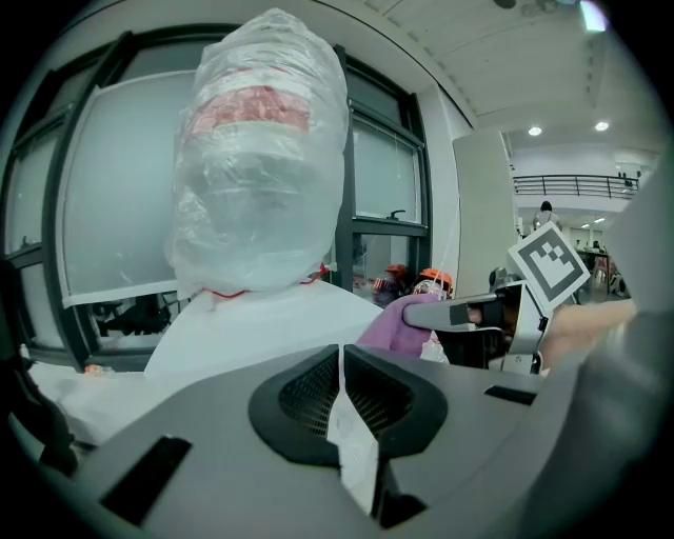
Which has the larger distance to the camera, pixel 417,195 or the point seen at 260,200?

pixel 417,195

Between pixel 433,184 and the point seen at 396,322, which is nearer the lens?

point seen at 396,322

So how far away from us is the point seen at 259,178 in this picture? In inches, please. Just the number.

5.2

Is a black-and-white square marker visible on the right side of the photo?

Yes, it is.

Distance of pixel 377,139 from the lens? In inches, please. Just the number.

38.5

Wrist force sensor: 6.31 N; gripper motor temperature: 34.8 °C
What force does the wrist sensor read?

6.31 N

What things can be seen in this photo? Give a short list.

gripper, filled plastic bag, windows, square marker, purple fabric, railing, ceiling lights

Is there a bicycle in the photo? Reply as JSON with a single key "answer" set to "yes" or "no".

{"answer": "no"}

